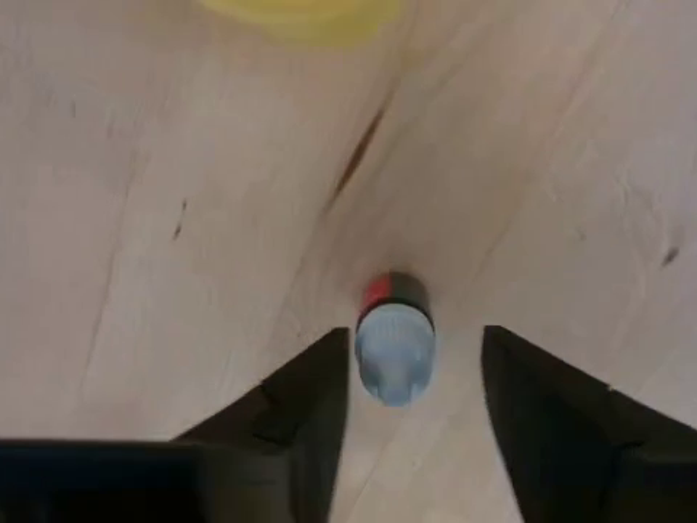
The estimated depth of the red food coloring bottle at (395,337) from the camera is 10 centimeters.
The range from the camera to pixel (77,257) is 13 centimeters.
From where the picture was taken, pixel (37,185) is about 13 centimeters away.
